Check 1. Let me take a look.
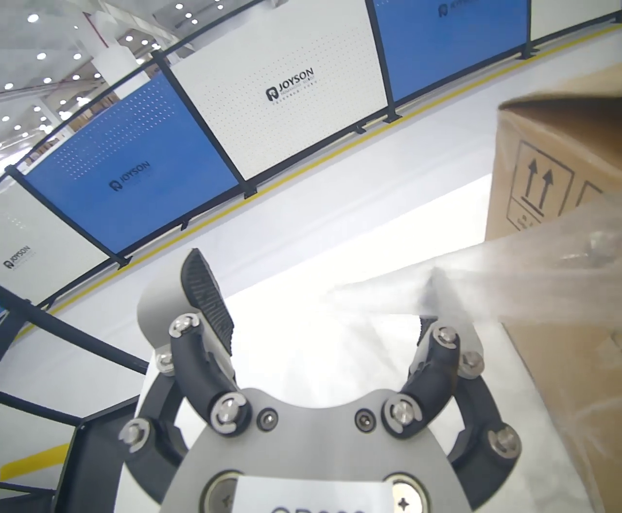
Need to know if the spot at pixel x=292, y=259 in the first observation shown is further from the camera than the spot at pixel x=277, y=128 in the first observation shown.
nope

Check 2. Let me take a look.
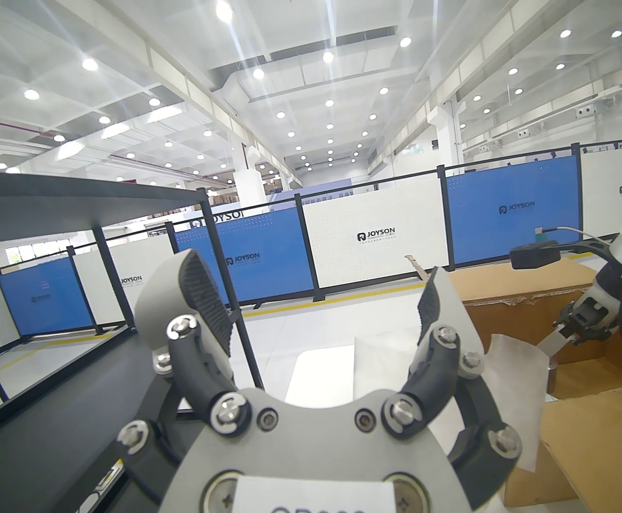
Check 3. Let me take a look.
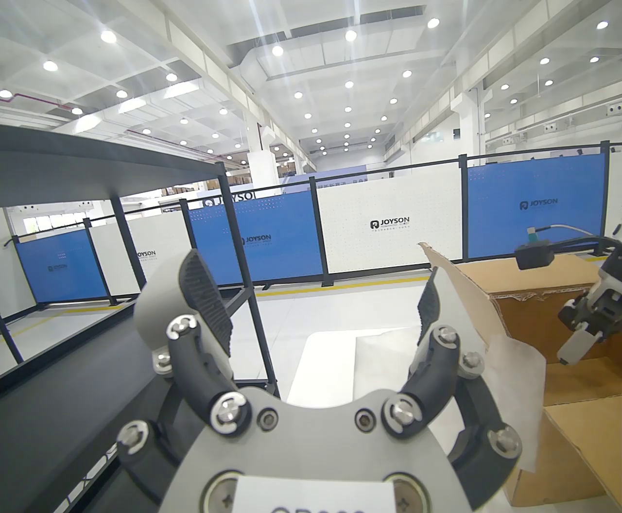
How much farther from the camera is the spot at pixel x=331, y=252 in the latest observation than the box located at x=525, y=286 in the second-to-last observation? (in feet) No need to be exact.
7

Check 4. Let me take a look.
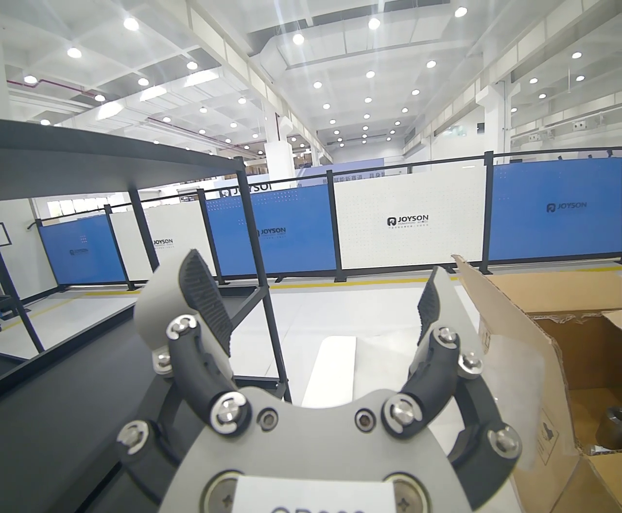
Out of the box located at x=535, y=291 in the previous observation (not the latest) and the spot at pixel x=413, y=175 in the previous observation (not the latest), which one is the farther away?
spot at pixel x=413, y=175 in the previous observation (not the latest)

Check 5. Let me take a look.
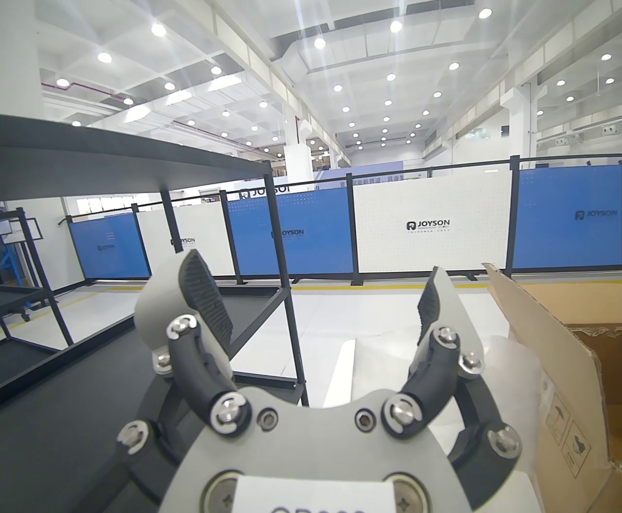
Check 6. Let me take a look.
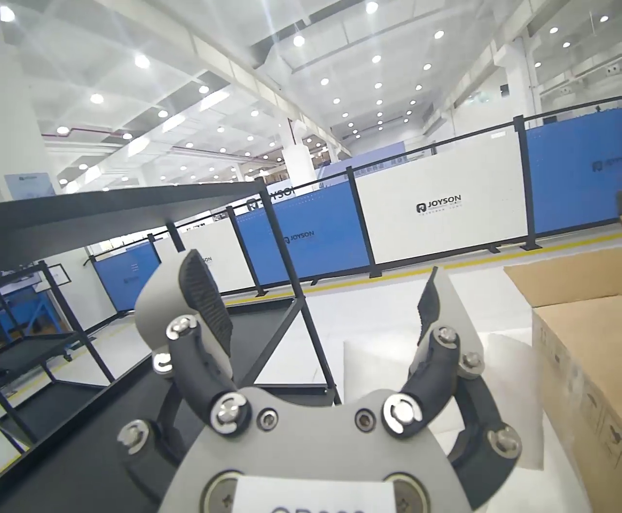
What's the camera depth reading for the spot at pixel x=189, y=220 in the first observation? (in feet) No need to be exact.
7

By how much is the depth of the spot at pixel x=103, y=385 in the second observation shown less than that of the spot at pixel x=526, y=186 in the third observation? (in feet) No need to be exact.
5

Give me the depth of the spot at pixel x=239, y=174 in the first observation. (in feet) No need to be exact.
7

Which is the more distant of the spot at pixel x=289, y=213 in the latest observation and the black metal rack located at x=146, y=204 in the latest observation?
spot at pixel x=289, y=213 in the latest observation

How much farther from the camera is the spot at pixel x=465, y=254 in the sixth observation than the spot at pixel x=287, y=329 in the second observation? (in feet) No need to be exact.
1

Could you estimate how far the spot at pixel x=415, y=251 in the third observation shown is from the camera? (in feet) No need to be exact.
8

